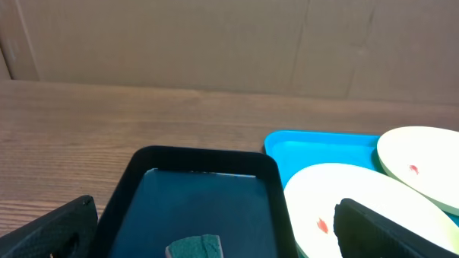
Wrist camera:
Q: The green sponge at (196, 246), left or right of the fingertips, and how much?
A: 0.018 meters left, approximately.
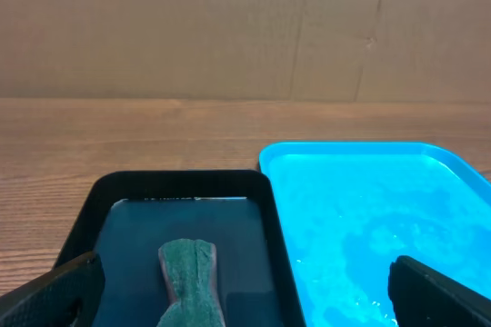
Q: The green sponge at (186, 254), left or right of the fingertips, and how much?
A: 0.051 meters left, approximately.
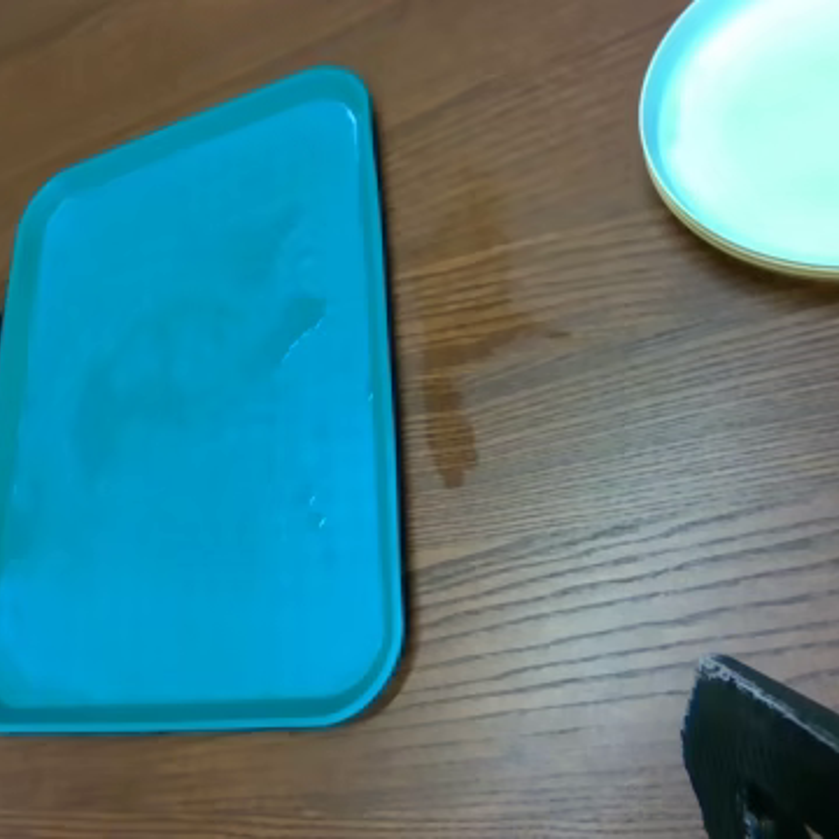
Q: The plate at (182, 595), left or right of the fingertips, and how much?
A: 0.079 meters left, approximately.
